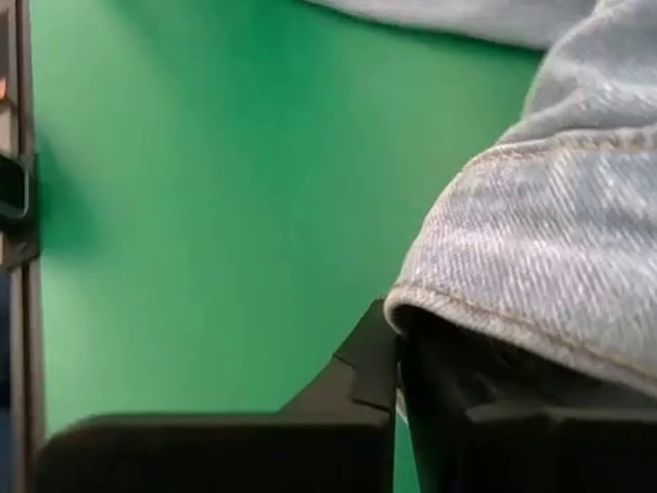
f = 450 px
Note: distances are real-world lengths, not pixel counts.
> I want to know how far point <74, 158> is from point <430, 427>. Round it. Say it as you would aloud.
Thirty centimetres.
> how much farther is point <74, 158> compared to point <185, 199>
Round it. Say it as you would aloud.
Four centimetres.
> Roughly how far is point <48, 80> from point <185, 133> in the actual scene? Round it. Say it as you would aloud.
Fourteen centimetres.
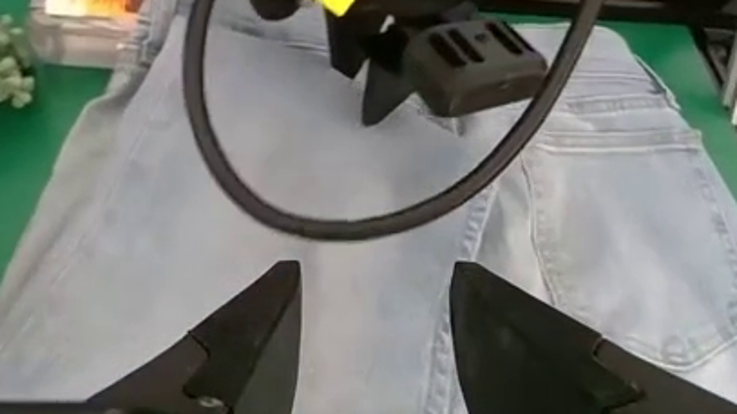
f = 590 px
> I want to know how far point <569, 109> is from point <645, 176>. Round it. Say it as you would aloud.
Seven centimetres.
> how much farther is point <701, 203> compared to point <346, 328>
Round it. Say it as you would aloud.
Ten centimetres.
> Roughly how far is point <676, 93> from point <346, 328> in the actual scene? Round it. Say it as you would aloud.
Thirty-three centimetres.
